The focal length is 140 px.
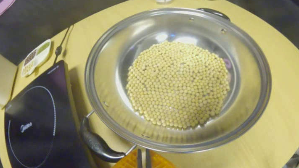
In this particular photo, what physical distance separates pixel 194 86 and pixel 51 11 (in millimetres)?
572

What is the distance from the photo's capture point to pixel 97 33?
0.371 metres

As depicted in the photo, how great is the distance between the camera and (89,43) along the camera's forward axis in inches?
13.86

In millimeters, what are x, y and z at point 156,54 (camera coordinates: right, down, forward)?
(15, -64, 246)

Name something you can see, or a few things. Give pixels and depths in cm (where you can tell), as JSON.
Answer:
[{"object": "yellow table", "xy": [266, 142]}, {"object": "induction cooktop", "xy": [37, 130], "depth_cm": 16.4}]

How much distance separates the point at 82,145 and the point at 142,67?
174 millimetres

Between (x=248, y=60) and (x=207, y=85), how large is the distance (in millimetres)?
96

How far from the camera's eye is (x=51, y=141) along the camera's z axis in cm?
15.0

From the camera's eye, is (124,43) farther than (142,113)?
Yes

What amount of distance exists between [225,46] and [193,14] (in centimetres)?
9.1

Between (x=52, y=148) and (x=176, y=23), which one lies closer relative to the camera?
(x=52, y=148)

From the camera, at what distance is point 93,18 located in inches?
17.29

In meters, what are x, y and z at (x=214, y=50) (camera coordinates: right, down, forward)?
(0.124, -0.075, 0.229)

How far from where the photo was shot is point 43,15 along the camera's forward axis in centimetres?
33.5

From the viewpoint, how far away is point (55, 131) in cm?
16.0

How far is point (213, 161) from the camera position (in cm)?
15.4

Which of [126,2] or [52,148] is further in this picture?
[126,2]

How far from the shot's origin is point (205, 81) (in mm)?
211
